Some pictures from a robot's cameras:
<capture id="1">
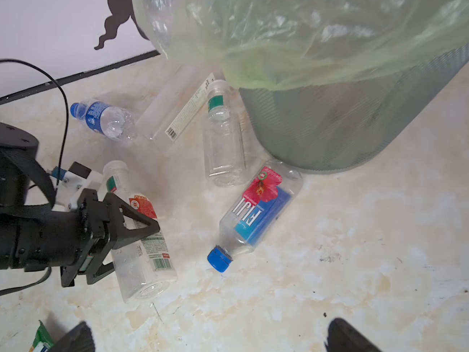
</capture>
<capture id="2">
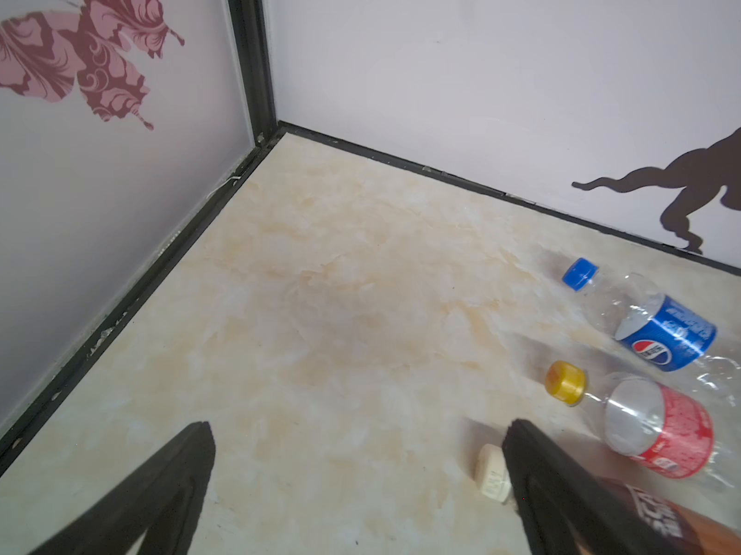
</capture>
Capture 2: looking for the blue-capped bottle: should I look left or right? right
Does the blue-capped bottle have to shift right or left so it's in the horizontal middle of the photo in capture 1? right
